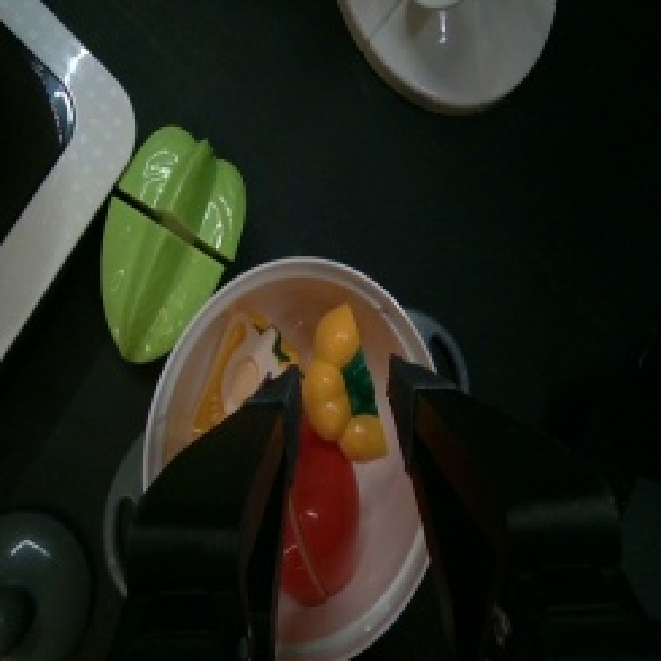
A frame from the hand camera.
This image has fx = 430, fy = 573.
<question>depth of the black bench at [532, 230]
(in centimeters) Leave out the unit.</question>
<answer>23.0</answer>
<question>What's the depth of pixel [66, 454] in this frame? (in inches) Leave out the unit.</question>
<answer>7.0</answer>
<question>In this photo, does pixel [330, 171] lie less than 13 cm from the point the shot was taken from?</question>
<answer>Nope</answer>
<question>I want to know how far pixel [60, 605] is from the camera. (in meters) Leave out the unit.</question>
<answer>0.173</answer>
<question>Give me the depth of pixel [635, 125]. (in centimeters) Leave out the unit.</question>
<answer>24.7</answer>
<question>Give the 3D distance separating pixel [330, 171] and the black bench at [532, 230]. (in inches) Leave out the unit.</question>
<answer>4.5</answer>
